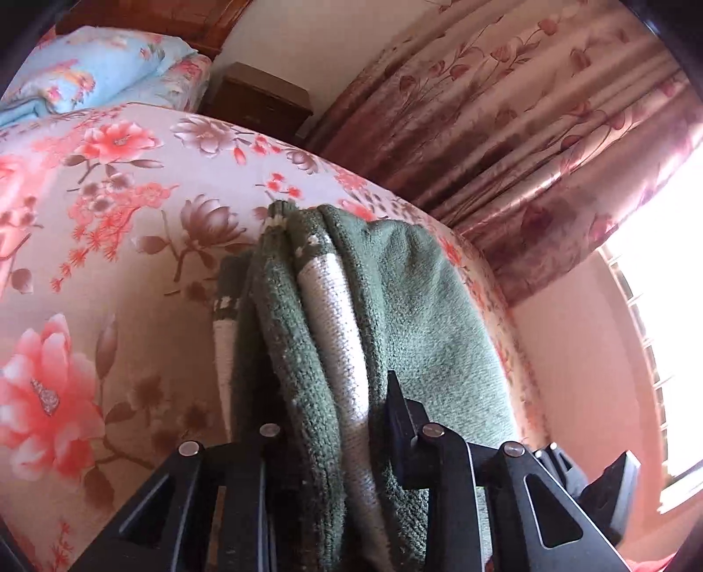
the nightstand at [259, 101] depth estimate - 35.4 inches.
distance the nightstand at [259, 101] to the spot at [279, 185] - 42.2 inches.
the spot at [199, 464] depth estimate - 2.3 inches.
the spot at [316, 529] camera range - 2.5 inches.
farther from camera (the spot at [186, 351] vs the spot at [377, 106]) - The spot at [377, 106].
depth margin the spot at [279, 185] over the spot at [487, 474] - 7.2 inches.
